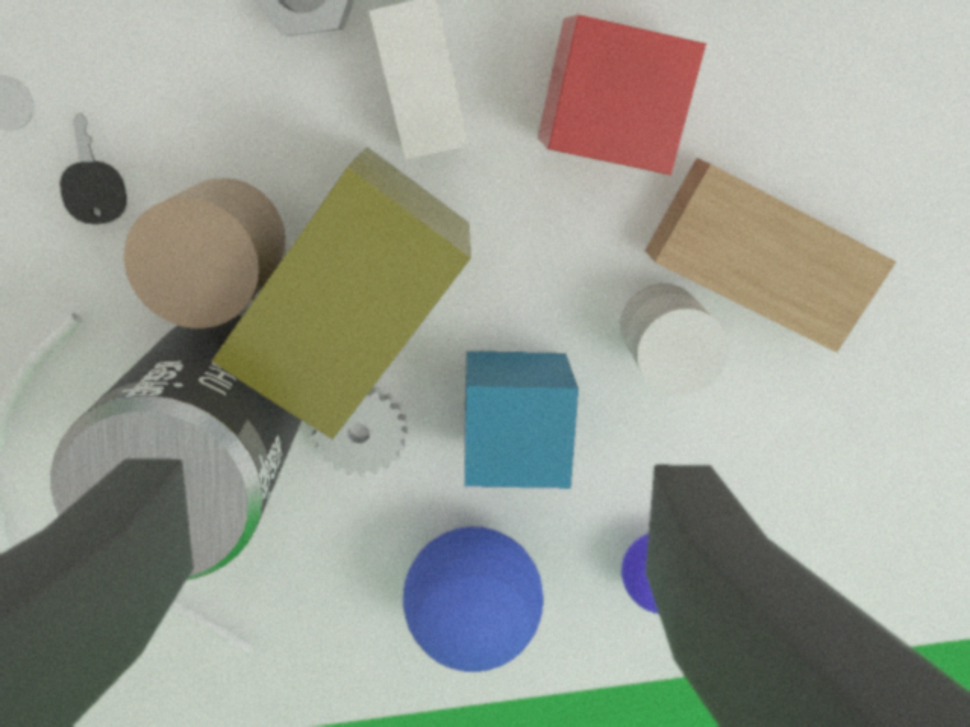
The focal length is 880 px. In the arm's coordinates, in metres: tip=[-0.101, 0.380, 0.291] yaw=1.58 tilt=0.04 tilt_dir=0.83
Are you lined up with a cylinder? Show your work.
Cylinder: pixel (205, 252)
Spot straight below the gripper: (442, 253)
Offset right in the image ~ -0.090 m
Offset up in the image ~ -0.004 m
Image right, in the arm's axes = (cos(yaw), sin(yaw)) = (cos(1.58), sin(1.58)) = (-0.009, 1.000)
Image up, in the arm's axes = (-sin(yaw), cos(yaw)) = (-1.000, -0.009)
Move = offset right * image right + offset up * image up = -0.090 * (-0.009, 1.000) + (-0.004) * (-1.000, -0.009) = (0.005, -0.090) m
New position = tip + move = (-0.101, 0.380) + (0.005, -0.090) = (-0.096, 0.290) m
Length of the move = sqrt(0.005**2 + (-0.090)**2) = 0.090 m
Lined up (within 0.02 m)? 0.090 >= 0.02, so no
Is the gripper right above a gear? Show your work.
Gear: pixel (369, 446)
Spot straight below the gripper: (442, 253)
Offset right in the image ~ -0.037 m
Offset up in the image ~ -0.107 m
Image right, in the arm's axes = (cos(yaw), sin(yaw)) = (cos(1.58), sin(1.58)) = (-0.009, 1.000)
Image up, in the arm's axes = (-sin(yaw), cos(yaw)) = (-1.000, -0.009)
Move = offset right * image right + offset up * image up = -0.037 * (-0.009, 1.000) + (-0.107) * (-1.000, -0.009) = (0.107, -0.036) m
New position = tip + move = (-0.101, 0.380) + (0.107, -0.036) = (0.006, 0.344) m
Length of the move = sqrt(0.107**2 + (-0.036)**2) = 0.113 m
Lined up (within 0.02 m)? 0.113 >= 0.02, so no
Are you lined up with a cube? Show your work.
Cube: pixel (519, 420)
Spot straight below the gripper: (442, 253)
Offset right in the image ~ 0.031 m
Offset up in the image ~ -0.077 m
Image right, in the arm's axes = (cos(yaw), sin(yaw)) = (cos(1.58), sin(1.58)) = (-0.009, 1.000)
Image up, in the arm's axes = (-sin(yaw), cos(yaw)) = (-1.000, -0.009)
Move = offset right * image right + offset up * image up = 0.031 * (-0.009, 1.000) + (-0.077) * (-1.000, -0.009) = (0.077, 0.032) m
New position = tip + move = (-0.101, 0.380) + (0.077, 0.032) = (-0.024, 0.412) m
Length of the move = sqrt(0.077**2 + 0.032**2) = 0.083 m
Lined up (within 0.02 m)? 0.083 >= 0.02, so no
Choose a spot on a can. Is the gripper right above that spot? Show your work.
Can: pixel (188, 426)
Spot straight below the gripper: (442, 253)
Offset right in the image ~ -0.086 m
Offset up in the image ~ -0.052 m
Image right, in the arm's axes = (cos(yaw), sin(yaw)) = (cos(1.58), sin(1.58)) = (-0.009, 1.000)
Image up, in the arm's axes = (-sin(yaw), cos(yaw)) = (-1.000, -0.009)
Move = offset right * image right + offset up * image up = -0.086 * (-0.009, 1.000) + (-0.052) * (-1.000, -0.009) = (0.053, -0.086) m
New position = tip + move = (-0.101, 0.380) + (0.053, -0.086) = (-0.048, 0.294) m
Length of the move = sqrt(0.053**2 + (-0.086)**2) = 0.101 m
Lined up (within 0.02 m)? 0.101 >= 0.02, so no
